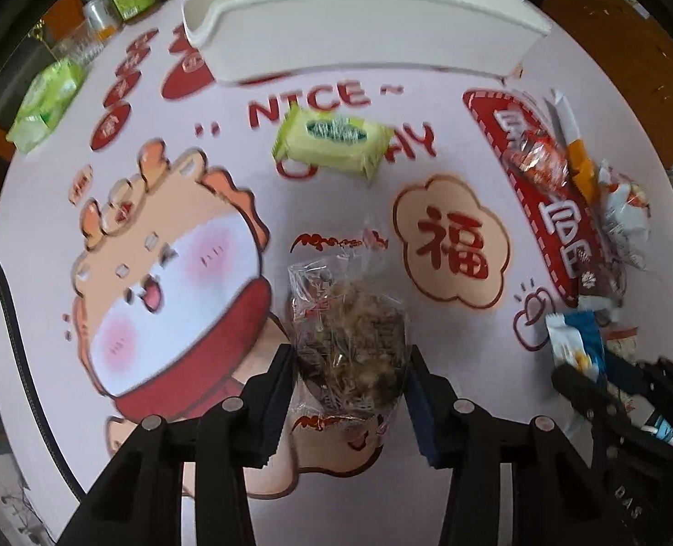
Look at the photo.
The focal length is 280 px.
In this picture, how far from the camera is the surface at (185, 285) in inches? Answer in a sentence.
Along the camera's viewing axis, the surface at (185, 285) is 6.2 inches out.
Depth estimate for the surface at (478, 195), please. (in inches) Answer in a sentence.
The picture puts the surface at (478, 195) at a depth of 6.9 inches.
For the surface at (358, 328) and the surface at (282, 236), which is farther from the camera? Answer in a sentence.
Of the surface at (358, 328) and the surface at (282, 236), the one farther from the camera is the surface at (282, 236).
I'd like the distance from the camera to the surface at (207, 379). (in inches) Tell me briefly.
The depth of the surface at (207, 379) is 5.8 inches.
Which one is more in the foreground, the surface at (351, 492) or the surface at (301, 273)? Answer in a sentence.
In the depth comparison of the surface at (351, 492) and the surface at (301, 273), the closer one is the surface at (301, 273).
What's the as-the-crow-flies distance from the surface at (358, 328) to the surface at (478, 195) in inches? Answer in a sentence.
The real-world distance between the surface at (358, 328) and the surface at (478, 195) is approximately 5.6 inches.
